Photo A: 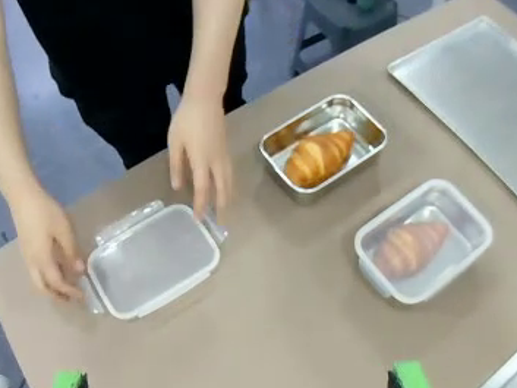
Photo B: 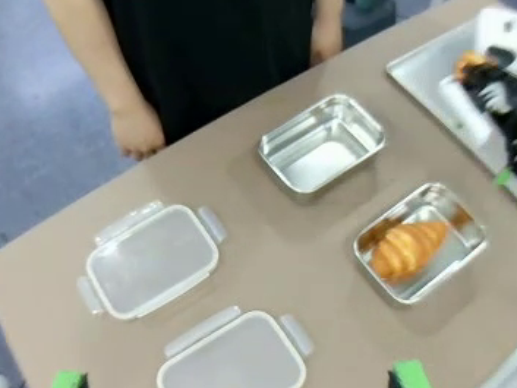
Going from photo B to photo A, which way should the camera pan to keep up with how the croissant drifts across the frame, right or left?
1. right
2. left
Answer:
2
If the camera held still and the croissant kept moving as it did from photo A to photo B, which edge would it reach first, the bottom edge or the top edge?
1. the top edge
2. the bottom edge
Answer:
2
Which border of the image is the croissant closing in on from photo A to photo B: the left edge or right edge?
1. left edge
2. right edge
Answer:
2
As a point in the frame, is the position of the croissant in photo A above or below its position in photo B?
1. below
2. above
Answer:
2
